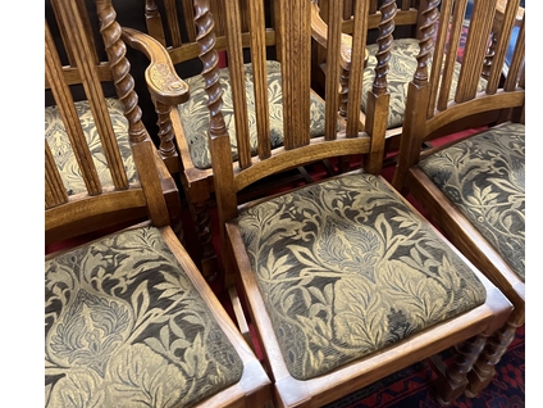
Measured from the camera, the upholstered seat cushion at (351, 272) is 1.24 m away.
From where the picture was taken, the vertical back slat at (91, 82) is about 1.16 m away.
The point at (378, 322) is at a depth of 1.18 m.
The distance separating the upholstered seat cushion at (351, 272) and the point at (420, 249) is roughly 0.16 m.
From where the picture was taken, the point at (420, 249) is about 1.29 m away.
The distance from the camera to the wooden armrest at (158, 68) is 1.38 m.
